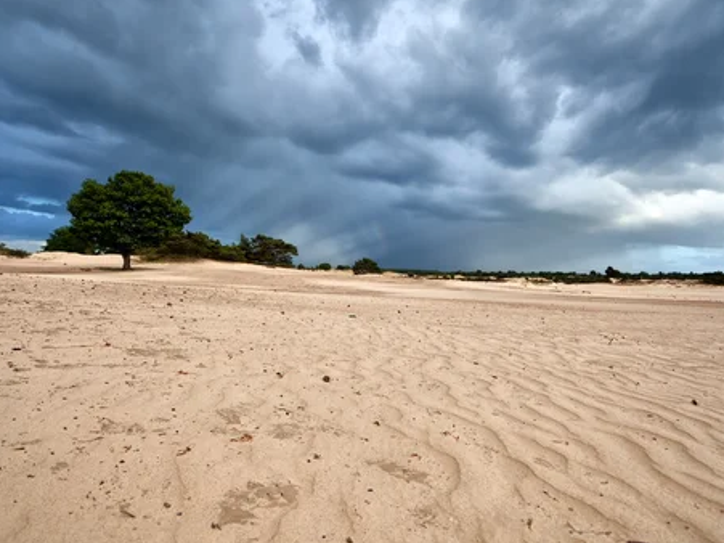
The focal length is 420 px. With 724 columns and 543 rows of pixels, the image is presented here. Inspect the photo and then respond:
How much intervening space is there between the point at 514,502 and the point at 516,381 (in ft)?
9.64

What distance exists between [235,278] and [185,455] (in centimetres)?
2453

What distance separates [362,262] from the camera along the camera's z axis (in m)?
47.2

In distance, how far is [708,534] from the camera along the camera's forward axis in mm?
2612

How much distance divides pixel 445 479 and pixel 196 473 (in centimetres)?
183

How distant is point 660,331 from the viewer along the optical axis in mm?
10594

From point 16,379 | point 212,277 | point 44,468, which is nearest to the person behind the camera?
point 44,468

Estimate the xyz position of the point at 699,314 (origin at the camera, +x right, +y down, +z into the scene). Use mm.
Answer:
(12735, 1622, 15502)

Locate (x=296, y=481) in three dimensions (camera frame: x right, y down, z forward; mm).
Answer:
(-469, 1517, 3089)

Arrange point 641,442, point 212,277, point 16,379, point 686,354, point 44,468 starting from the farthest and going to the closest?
1. point 212,277
2. point 686,354
3. point 16,379
4. point 641,442
5. point 44,468

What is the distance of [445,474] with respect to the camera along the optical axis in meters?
3.25

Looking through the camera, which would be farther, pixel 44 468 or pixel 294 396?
pixel 294 396

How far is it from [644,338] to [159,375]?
9.92 m

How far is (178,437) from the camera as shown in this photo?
11.9ft

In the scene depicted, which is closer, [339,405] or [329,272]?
[339,405]

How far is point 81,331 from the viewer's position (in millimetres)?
6914

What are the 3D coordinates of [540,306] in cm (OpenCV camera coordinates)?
(744, 145, 1731)

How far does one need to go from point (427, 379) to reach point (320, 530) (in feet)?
10.6

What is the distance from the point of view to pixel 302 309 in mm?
12427

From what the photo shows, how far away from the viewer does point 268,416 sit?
4163 millimetres

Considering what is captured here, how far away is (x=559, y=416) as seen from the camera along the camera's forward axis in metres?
4.43

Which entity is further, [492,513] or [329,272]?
[329,272]

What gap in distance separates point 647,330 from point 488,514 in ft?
34.3
